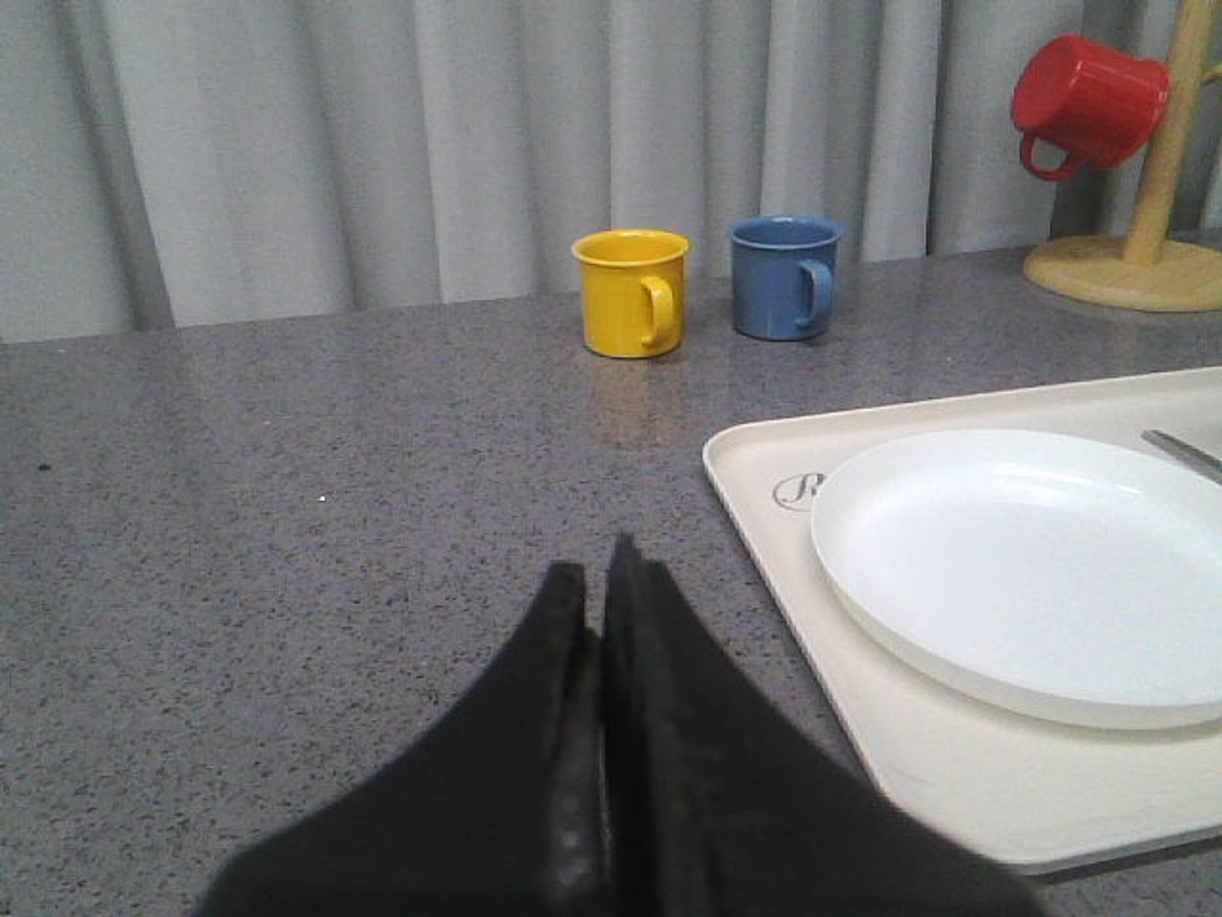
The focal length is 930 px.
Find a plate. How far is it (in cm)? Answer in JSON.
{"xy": [1037, 572], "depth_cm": 38.4}
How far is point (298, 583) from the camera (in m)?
0.405
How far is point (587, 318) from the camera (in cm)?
62.6
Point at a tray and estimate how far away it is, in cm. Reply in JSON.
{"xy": [1037, 793], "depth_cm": 28.9}
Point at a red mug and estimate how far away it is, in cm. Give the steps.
Location: (1089, 100)
Opposite edges: (1014, 92), (1148, 135)
Span in pixels = sqrt((1148 - 1014)**2 + (135 - 92)**2) = 141 px
Real span ~ 9.4 cm
Depth = focal length * real span / span in pixels = 930 * 9.4 / 141 = 62.0 cm
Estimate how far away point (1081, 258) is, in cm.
72.4
